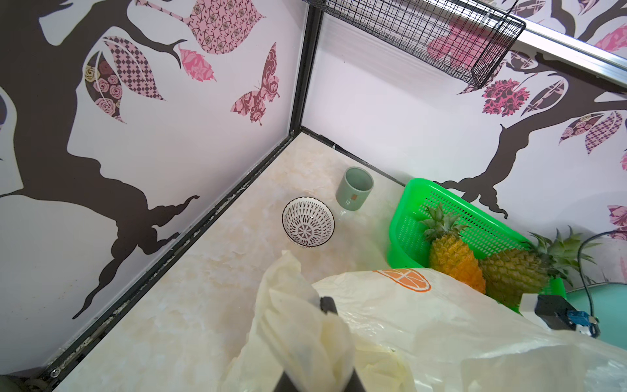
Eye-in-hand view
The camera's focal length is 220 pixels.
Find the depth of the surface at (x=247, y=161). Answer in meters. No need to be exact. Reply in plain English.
The distance from the camera to the surface at (x=247, y=161) is 0.61 m.
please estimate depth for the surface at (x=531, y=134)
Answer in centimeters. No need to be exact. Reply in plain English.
The surface at (x=531, y=134) appears at a camera distance of 52 cm.
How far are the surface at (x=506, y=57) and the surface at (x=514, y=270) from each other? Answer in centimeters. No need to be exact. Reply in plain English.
The distance separating the surface at (x=506, y=57) and the surface at (x=514, y=270) is roughly 42 cm.
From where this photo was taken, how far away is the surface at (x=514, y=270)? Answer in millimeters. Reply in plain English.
The distance from the camera to the surface at (x=514, y=270) is 467 mm.
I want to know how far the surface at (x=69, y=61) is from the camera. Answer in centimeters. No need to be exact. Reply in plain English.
From where the picture was taken, the surface at (x=69, y=61) is about 21 cm away.
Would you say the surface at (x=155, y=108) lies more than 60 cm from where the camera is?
no
